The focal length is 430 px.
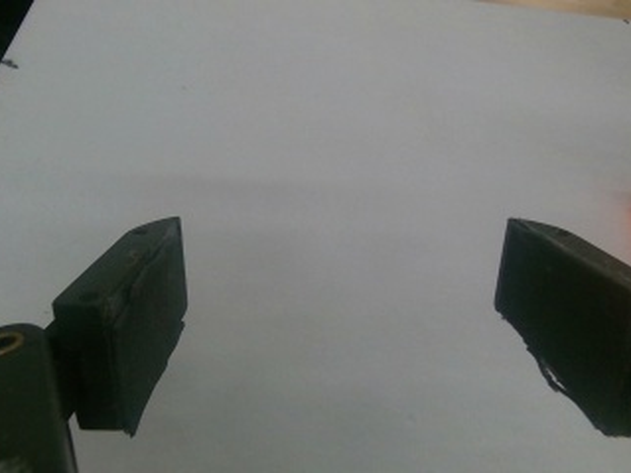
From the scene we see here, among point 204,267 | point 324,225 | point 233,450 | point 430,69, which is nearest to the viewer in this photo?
point 233,450

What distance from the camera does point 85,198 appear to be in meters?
0.15

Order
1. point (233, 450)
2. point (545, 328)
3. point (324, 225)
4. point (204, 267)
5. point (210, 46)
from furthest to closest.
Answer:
point (210, 46) > point (324, 225) > point (204, 267) > point (233, 450) > point (545, 328)

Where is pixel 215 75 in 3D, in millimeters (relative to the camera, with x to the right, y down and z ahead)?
(-49, -79, 209)

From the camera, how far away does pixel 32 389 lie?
5.3 cm

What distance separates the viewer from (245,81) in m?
0.21

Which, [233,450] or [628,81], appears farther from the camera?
[628,81]

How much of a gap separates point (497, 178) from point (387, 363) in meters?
0.11

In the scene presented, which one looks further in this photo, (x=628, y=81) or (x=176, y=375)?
(x=628, y=81)

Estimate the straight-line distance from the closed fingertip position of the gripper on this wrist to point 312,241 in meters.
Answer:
0.05

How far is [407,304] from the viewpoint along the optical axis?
15.5 cm

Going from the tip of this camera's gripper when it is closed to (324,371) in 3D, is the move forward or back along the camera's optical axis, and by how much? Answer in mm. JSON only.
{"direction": "forward", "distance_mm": 23}

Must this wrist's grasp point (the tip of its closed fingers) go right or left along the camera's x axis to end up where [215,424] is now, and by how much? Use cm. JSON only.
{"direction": "left", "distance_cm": 3.3}

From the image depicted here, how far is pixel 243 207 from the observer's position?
6.53 inches

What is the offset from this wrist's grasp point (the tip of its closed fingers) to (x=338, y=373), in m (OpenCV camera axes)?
(0.002, 0.041, 0.023)

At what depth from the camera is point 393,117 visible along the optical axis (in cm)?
21.7

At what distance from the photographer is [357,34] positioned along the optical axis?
25.7 cm

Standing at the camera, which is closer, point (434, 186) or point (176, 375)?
point (176, 375)

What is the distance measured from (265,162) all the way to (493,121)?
5.16 inches

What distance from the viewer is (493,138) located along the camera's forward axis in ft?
0.73

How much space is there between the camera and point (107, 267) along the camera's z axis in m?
0.07

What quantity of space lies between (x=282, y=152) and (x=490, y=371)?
0.12 meters

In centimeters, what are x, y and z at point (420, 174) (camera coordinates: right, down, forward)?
(4.8, -2.8, 19.7)

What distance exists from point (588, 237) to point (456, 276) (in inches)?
2.92

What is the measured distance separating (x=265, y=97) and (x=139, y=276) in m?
0.15

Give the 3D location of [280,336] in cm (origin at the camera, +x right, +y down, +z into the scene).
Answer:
(-1.1, 3.2, 13.9)

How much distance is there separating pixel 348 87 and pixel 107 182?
12.9 cm
